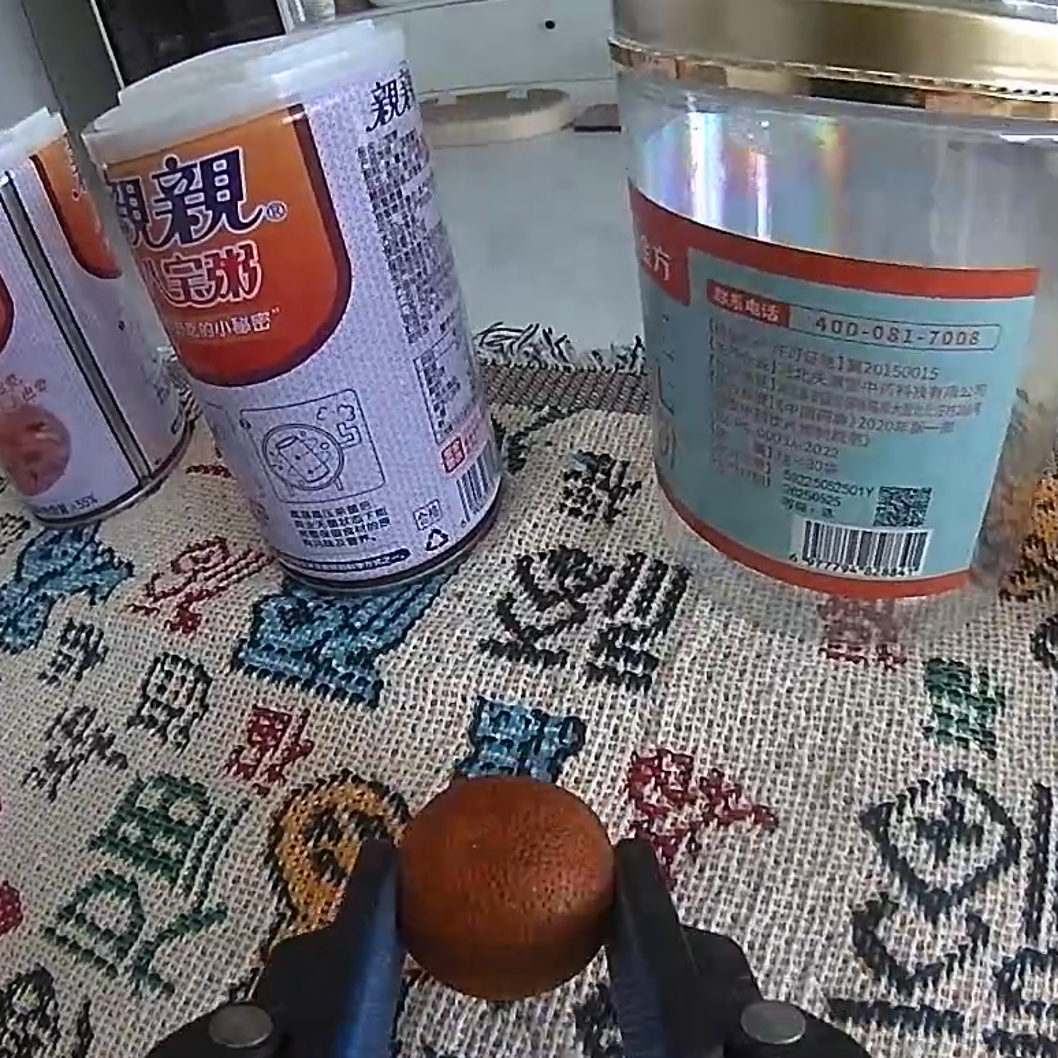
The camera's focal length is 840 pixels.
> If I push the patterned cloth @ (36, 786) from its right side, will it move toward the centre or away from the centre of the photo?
away from the centre
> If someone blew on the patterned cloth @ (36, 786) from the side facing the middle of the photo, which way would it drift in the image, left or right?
left
